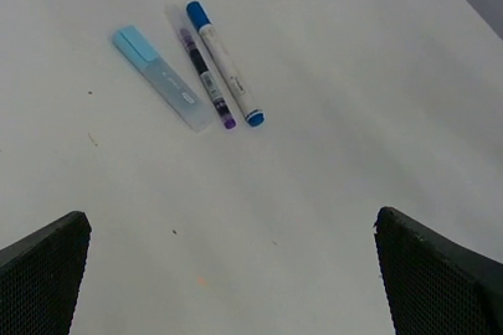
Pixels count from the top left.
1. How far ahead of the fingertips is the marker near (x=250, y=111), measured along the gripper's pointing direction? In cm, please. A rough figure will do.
23 centimetres
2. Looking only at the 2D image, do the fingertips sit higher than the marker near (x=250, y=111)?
No
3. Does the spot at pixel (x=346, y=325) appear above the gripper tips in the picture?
No
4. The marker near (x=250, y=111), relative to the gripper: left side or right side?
Right
